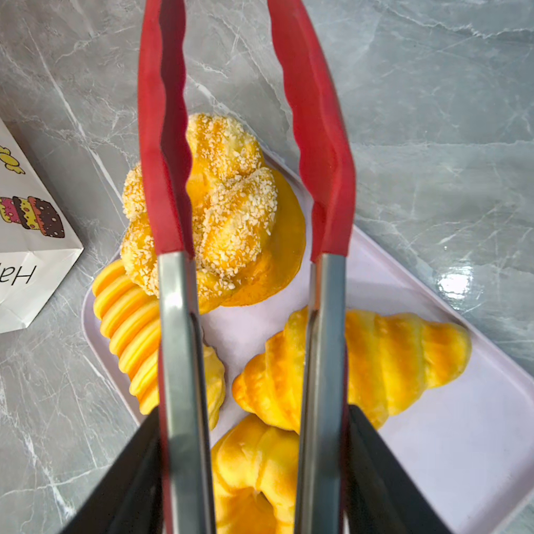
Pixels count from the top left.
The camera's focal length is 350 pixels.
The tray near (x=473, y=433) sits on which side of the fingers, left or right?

Right

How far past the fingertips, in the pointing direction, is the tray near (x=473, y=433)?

Roughly 0.076 meters

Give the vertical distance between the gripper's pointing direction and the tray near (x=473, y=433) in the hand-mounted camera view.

0.114 meters down

